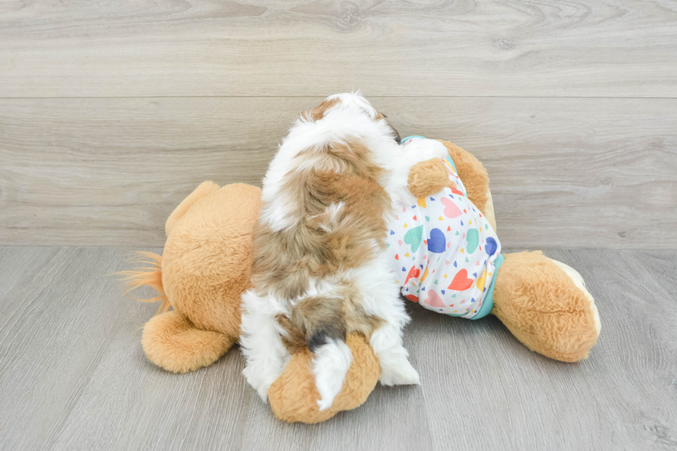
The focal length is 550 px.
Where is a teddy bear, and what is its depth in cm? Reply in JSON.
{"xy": [226, 264], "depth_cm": 47.9}
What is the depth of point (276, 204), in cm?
45.3
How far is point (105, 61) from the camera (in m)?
0.595
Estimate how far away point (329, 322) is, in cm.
41.7
